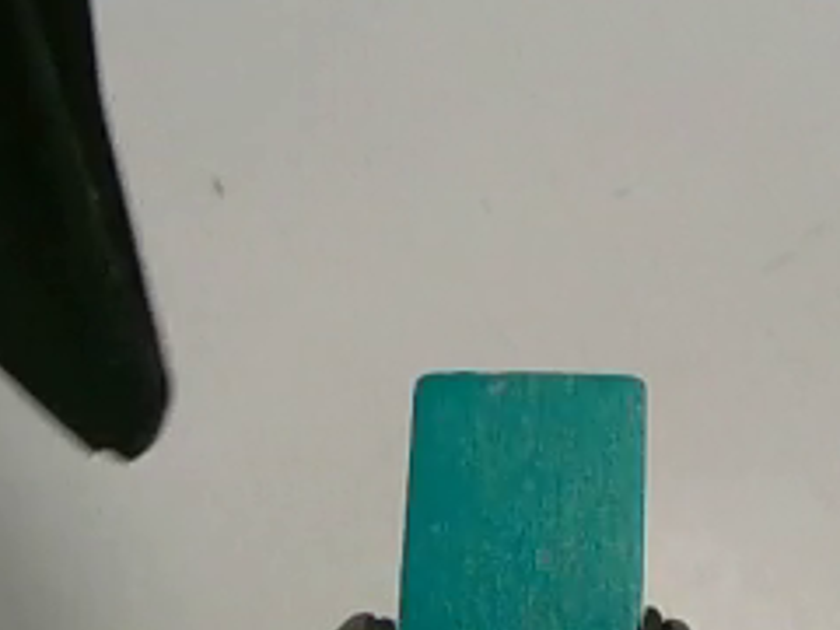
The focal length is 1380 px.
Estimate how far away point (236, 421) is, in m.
0.482
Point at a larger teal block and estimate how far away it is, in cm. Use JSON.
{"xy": [526, 470], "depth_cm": 14.6}
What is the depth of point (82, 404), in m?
0.168
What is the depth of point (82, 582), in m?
0.459
